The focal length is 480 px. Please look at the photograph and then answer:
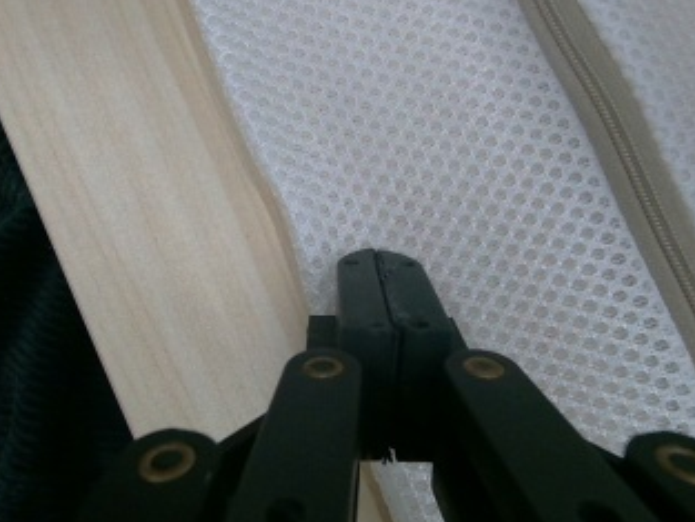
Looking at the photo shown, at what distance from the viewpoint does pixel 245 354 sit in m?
0.110

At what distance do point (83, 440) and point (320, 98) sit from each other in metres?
0.110

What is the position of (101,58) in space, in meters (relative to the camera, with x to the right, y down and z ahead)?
(-0.061, -0.050, 0.117)

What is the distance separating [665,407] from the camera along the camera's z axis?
0.323 ft

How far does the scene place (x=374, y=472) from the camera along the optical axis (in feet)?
0.323

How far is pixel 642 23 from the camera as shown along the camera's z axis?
4.30 inches

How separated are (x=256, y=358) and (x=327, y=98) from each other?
6.1 centimetres

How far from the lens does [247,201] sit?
11.4 centimetres

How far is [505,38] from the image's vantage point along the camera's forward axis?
4.17 inches

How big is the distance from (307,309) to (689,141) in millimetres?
95

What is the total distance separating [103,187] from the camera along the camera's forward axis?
11.4 cm

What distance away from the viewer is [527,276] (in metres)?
0.102

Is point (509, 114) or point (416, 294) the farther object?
point (509, 114)

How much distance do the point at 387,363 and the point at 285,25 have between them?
81mm

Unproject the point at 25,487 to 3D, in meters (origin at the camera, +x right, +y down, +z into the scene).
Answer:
(-0.082, 0.058, 0.120)

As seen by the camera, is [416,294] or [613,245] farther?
[613,245]

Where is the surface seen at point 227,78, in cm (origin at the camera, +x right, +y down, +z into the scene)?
(-2.9, -4.4, 11.6)

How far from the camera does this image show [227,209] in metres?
0.114

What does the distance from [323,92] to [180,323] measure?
0.062 meters
